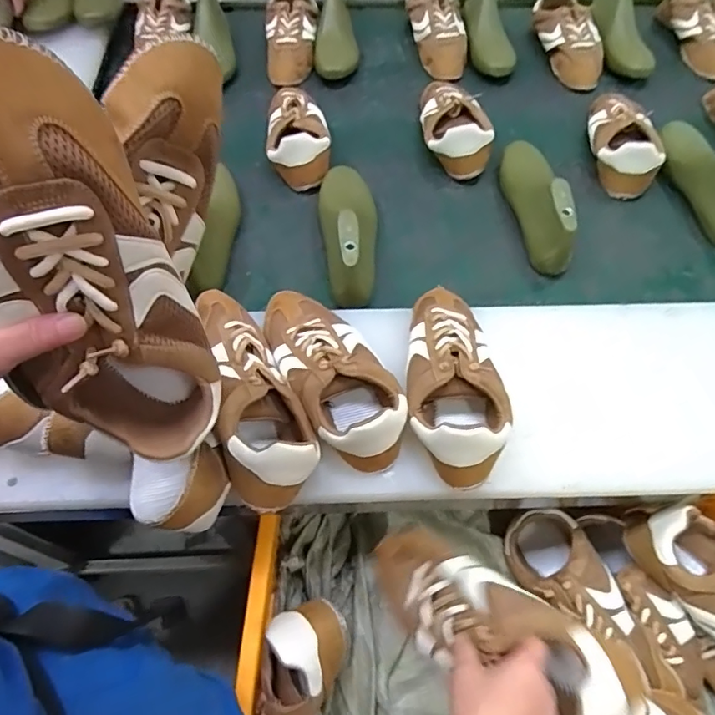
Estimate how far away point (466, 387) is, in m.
0.53
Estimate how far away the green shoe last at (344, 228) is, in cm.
74.0
